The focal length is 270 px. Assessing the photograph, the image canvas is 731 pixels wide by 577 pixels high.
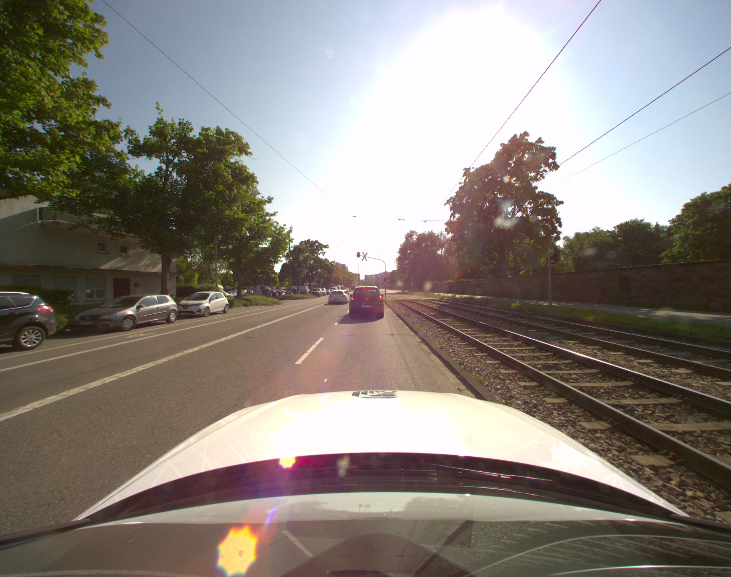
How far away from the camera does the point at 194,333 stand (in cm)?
961

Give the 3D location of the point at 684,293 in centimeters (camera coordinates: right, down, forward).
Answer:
(1416, 29, 1233)

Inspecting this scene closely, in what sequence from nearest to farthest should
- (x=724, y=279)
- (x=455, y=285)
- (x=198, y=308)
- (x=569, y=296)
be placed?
(x=724, y=279) → (x=198, y=308) → (x=569, y=296) → (x=455, y=285)

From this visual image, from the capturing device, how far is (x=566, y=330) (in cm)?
945

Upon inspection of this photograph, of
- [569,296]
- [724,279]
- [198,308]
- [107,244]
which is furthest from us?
[107,244]

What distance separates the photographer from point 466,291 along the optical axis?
4115 centimetres

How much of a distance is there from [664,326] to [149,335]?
1662cm

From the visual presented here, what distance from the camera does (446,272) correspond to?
7779 cm

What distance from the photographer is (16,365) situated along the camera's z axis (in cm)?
611

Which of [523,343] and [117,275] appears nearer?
[523,343]

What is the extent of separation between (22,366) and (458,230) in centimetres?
3056

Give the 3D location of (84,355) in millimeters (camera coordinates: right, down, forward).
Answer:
(-7250, 1706, 6934)

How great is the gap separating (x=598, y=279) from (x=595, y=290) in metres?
0.73

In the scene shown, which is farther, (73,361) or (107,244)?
(107,244)

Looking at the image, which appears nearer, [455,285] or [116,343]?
[116,343]

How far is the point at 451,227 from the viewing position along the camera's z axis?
30.8 meters

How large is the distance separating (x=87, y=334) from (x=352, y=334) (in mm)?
10437

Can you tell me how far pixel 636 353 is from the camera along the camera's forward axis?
599 cm

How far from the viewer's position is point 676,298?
41.5 ft

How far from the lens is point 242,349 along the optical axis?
684 centimetres

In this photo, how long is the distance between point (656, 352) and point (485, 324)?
5.03 meters

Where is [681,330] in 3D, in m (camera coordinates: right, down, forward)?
(8.39, 1.16, 7.37)

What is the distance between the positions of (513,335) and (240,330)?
933 centimetres
